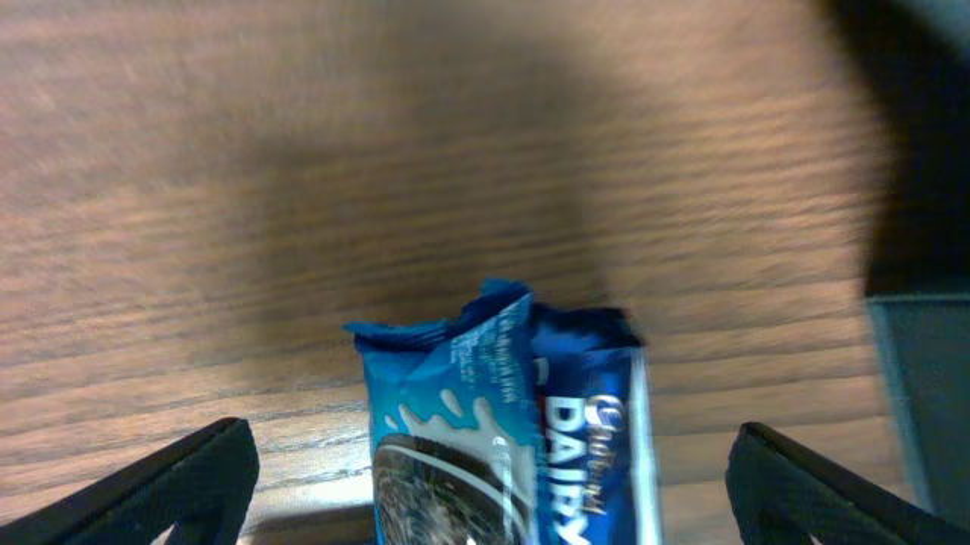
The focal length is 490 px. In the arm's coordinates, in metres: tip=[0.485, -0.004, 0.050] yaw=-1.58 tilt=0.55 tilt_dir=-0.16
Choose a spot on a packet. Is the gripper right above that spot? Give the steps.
Packet: pixel (449, 370)
Going straight down, the gripper lands at: (478, 430)
Gap right in the picture ≈ -0.007 m
Gap up in the picture ≈ 0.013 m
Picture right, in the arm's axes = (cos(yaw), sin(yaw)) = (cos(-1.58), sin(-1.58)) = (-0.009, -1.000)
Picture up, in the arm's axes = (-sin(yaw), cos(yaw)) = (1.000, -0.009)
Move = gap right · picture right + gap up · picture up = -0.007 · (-0.009, -1.000) + 0.013 · (1.000, -0.009) = (0.013, 0.007) m
Goal = tip + move = (0.485, -0.004) + (0.013, 0.007) = (0.498, 0.003) m
Distance to move = √(0.013² + 0.007²) = 0.015 m
Lined up (within 0.02 m)? 0.015 < 0.02, so yes
